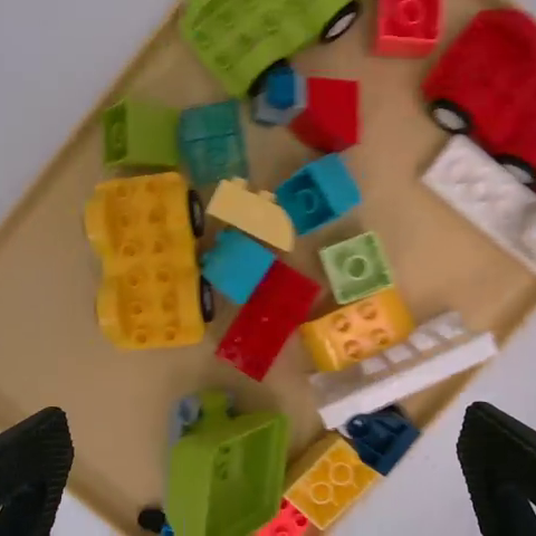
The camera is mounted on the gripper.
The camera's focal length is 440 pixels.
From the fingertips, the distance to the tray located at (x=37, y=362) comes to 22.7cm.
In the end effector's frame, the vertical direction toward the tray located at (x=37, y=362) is down.
